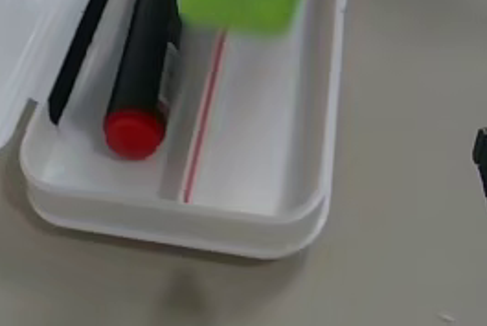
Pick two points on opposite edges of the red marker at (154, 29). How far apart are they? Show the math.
Physical size ≈ 1.7 cm
Endpoints: (130, 24), (179, 35)
Size in the image = √((179 - 130)² + (35 - 24)²) = 50 px
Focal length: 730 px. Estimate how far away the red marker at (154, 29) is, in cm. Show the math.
Depth = focal length × physical size / size in the image = 730 × 1.7 / 50 = 24.8 cm
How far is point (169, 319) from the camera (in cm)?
18.9
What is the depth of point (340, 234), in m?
0.203
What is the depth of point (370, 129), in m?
0.228
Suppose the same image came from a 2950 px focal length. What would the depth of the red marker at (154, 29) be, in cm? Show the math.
Depth = focal length × physical size / size in the image = 2950 × 1.7 / 50 = 100.3 cm
